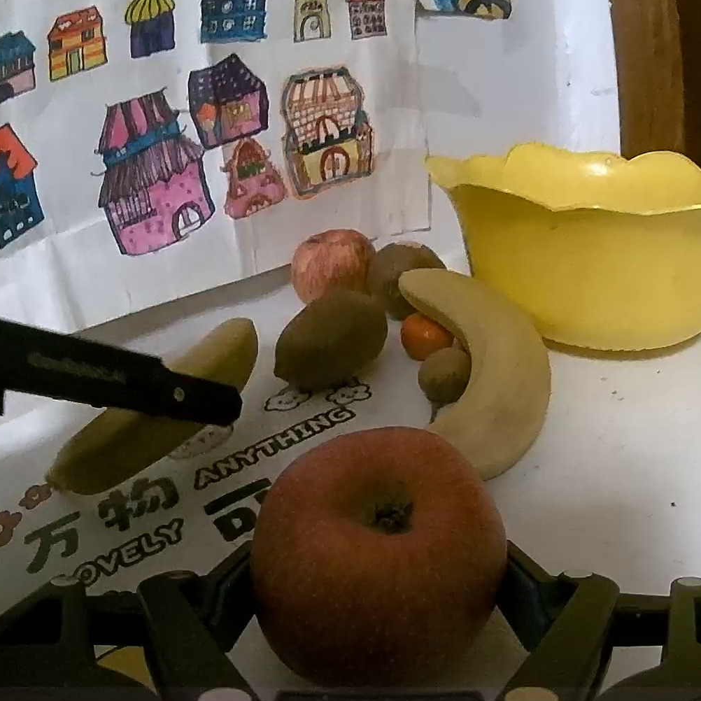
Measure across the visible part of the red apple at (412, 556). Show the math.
Actual size ≈ 5.8 cm
Endpoints: (250, 556), (507, 556)
Apparent size = 507 − 250 = 257 px
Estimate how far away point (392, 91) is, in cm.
38.3
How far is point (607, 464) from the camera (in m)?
0.216
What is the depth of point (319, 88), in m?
0.349
